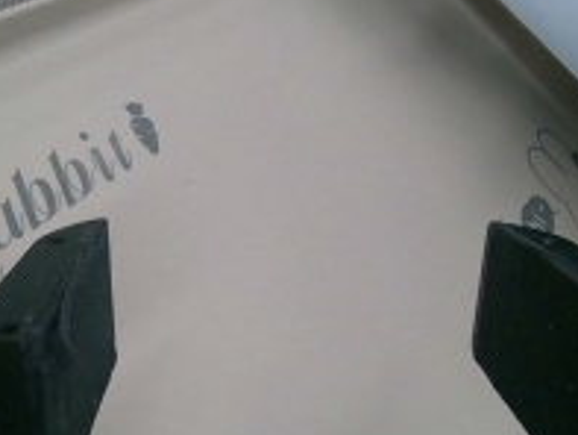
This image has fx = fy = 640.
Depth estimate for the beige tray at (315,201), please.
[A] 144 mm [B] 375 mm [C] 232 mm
[C]
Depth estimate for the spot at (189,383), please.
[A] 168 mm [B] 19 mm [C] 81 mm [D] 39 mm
[A]
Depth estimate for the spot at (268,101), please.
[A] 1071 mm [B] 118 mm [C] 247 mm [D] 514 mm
[C]
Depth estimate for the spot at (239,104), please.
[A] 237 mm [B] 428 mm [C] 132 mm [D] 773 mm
[A]
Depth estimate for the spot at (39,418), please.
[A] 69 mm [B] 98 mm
[A]
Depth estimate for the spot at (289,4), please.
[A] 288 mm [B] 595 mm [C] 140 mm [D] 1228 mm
[A]
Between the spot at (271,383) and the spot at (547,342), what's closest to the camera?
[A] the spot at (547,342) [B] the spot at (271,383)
[A]
